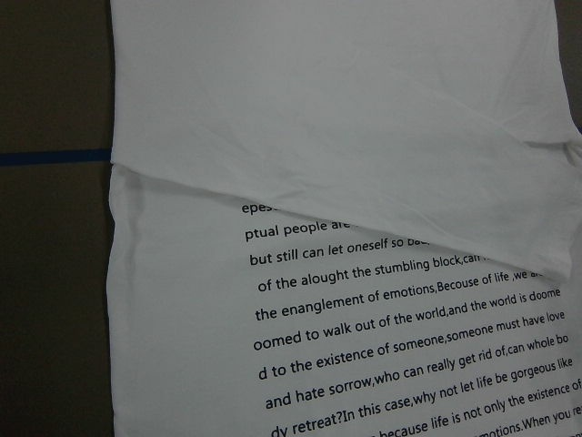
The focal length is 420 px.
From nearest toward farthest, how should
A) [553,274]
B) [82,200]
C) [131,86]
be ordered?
[82,200], [131,86], [553,274]

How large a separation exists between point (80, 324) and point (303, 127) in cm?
24.0

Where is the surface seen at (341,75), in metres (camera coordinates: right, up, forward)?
(0.048, 0.140, 0.406)

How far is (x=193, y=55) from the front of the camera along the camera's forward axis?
0.37 metres

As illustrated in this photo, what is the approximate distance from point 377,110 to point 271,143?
11.4 cm

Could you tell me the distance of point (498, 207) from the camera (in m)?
0.42

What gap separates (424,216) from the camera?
39.5 cm

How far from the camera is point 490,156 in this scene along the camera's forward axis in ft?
1.43

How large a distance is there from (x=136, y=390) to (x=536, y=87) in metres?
0.50

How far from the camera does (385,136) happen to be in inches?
15.87

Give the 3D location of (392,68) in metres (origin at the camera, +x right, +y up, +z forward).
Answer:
(0.101, 0.152, 0.424)

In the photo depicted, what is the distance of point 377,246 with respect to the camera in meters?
0.38

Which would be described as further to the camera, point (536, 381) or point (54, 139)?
point (536, 381)

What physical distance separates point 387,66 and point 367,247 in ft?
0.61

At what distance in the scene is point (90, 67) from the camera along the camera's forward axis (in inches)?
13.60

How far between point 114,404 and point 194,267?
0.11 metres

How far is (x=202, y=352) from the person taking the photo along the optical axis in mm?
317

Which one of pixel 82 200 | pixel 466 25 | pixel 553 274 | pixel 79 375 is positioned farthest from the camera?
pixel 466 25

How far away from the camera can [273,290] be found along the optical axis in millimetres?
342

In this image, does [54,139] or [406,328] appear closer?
[54,139]

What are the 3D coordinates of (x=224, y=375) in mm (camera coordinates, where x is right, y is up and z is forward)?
(-51, -116, 318)

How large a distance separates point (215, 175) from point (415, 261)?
0.19 meters

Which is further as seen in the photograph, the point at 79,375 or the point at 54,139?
the point at 54,139
